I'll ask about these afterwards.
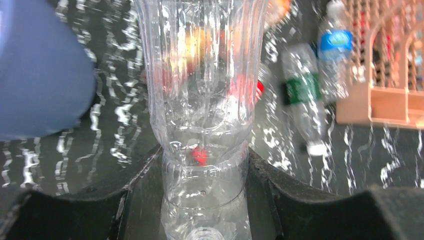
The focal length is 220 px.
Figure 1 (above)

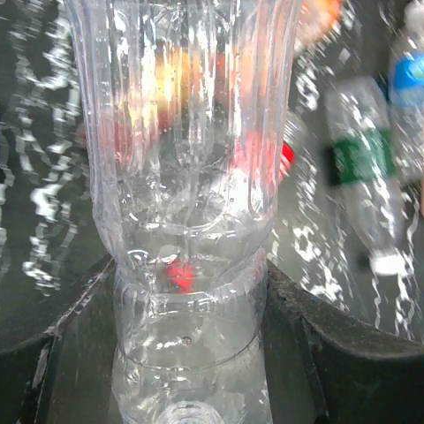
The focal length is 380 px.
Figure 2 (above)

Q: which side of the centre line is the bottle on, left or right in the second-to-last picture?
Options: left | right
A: right
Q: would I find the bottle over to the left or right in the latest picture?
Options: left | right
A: right
